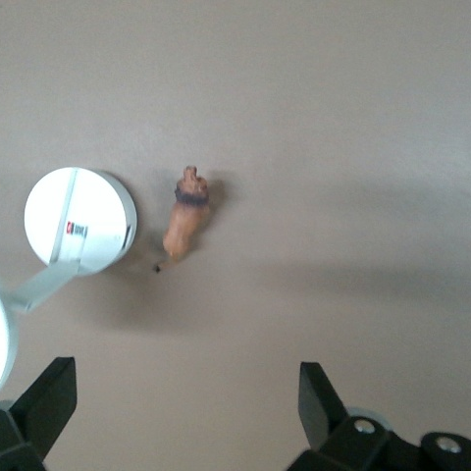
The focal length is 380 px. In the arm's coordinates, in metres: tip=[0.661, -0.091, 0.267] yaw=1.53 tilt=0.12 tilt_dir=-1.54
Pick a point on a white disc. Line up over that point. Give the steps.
White disc: at (79, 219)
Where the gripper would land: (232, 270)
Offset right in the image ≈ -0.164 m
Offset up in the image ≈ 0.062 m
Image right, in the arm's axes = (cos(yaw), sin(yaw)) = (cos(1.53), sin(1.53)) = (0.041, 0.999)
Image up, in the arm's axes = (-sin(yaw), cos(yaw)) = (-0.999, 0.041)
Move = offset right * image right + offset up * image up = -0.164 * (0.041, 0.999) + 0.062 * (-0.999, 0.041) = (-0.069, -0.161) m
Target = tip + move = (0.661, -0.091) + (-0.069, -0.161) = (0.592, -0.252) m
Length of the move = sqrt((-0.069)^2 + (-0.161)^2) = 0.175 m
Already lined up (within 0.02 m)? 0.175 >= 0.02, so no
